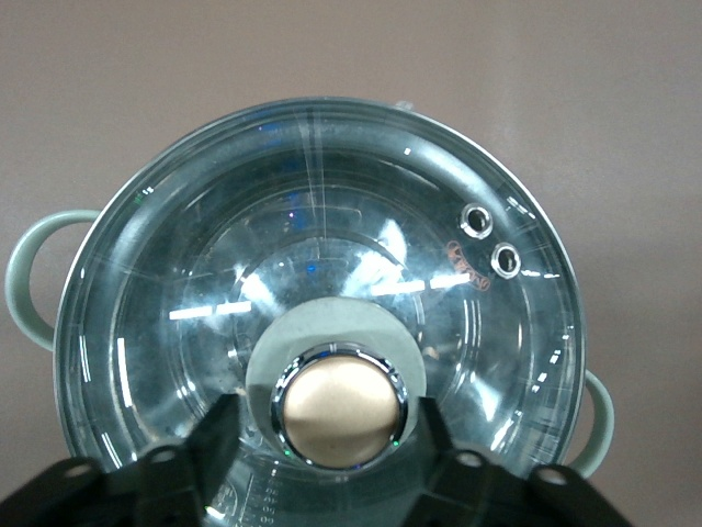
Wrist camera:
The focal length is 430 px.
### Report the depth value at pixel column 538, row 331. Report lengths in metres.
0.187 metres

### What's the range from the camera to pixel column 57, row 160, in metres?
0.307 metres

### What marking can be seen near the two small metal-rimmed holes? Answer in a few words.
A reddish-brown printed logo

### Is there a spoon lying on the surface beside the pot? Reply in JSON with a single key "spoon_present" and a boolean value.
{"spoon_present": false}

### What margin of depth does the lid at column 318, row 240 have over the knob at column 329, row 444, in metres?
0.057 metres

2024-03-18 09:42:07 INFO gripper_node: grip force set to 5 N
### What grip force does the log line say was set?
The grip force was set to 5 N.

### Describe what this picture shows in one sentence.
A pot with pale green side handles and a clear glass lid sits on a brownish surface, seen from above with two black gripper fingers near the lid's round gold-coloured knob.

